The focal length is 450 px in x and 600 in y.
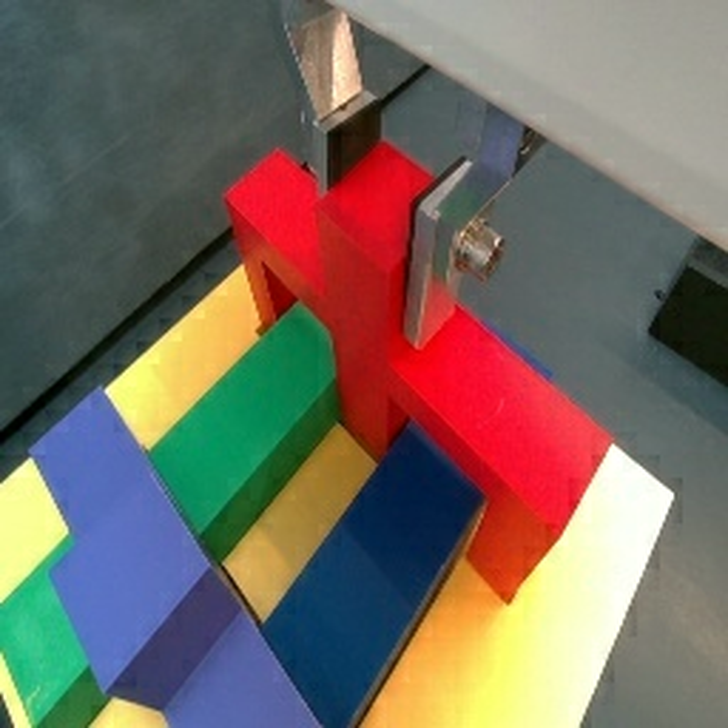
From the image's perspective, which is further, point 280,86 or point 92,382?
point 280,86

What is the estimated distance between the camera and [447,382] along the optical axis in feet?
0.45

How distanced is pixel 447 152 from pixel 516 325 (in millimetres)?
154

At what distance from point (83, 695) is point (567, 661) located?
174 millimetres

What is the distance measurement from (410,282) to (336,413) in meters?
0.10

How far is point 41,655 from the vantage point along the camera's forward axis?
0.484 ft

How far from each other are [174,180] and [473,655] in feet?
0.98

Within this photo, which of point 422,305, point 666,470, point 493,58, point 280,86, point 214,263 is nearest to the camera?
point 493,58

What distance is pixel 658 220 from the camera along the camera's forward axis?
13.84 inches

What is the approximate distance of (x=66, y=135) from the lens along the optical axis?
0.29 metres

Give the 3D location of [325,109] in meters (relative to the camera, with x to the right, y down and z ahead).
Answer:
(-0.008, -0.054, 0.124)

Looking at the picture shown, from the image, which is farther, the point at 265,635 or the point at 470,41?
the point at 265,635

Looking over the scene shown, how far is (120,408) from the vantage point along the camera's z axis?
0.22m

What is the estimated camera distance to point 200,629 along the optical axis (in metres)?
0.12

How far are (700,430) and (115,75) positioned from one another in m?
0.41

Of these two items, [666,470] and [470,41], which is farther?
[666,470]

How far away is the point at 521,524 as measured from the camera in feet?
0.43

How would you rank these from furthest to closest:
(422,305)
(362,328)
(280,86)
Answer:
1. (280,86)
2. (362,328)
3. (422,305)

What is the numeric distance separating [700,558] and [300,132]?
0.35 m

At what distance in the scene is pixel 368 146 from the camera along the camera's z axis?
0.446 feet

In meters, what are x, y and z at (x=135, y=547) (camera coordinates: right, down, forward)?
(-0.057, 0.035, 0.114)

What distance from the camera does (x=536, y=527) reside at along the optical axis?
0.13 m

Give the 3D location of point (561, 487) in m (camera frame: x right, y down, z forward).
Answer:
(0.058, 0.025, 0.124)
